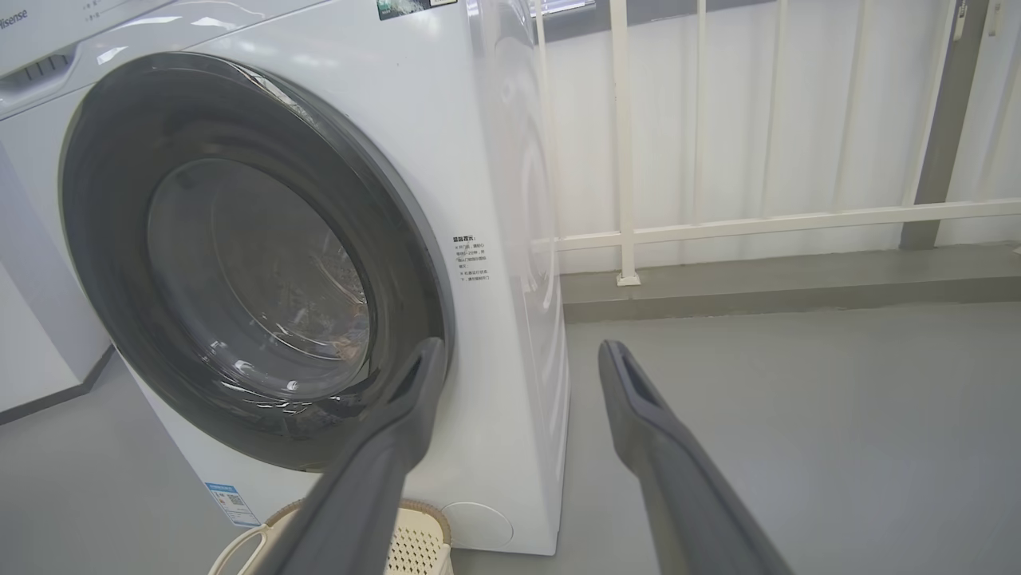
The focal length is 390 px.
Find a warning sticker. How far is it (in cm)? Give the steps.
Pixel: (469, 246)
Edge pixels: (468, 235), (475, 281)
Apparent size = sqrt((475 - 468)^2 + (281 - 235)^2) = 47 px
Real size: about 4.5 cm
Distance = focal length * real size / apparent size = 390 * 4.5 / 47 = 37.3 cm
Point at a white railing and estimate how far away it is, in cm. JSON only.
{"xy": [597, 240], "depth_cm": 109.7}
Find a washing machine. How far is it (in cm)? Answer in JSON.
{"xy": [274, 152], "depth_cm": 34.1}
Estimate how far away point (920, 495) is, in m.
0.52
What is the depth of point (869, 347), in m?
0.83
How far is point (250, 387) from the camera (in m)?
0.49
